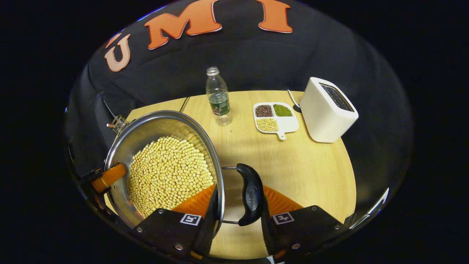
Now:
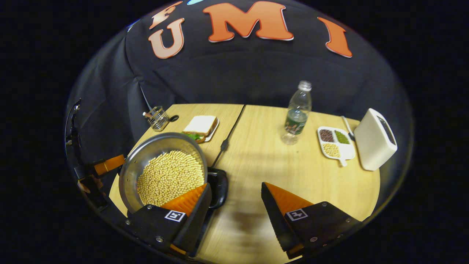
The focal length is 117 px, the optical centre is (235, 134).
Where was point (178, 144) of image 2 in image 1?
[168, 127]
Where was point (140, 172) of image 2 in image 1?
[126, 173]
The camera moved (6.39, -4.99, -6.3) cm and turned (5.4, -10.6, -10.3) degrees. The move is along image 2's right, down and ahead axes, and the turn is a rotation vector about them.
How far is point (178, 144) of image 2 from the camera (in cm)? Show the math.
Match in image 1: (168, 127)
Lens distortion: too large to triangulate
Depth by eye ~ 28.6 cm
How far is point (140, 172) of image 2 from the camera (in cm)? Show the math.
Match in image 1: (126, 173)
Lens distortion: too large to triangulate
Depth by eye ~ 24.4 cm
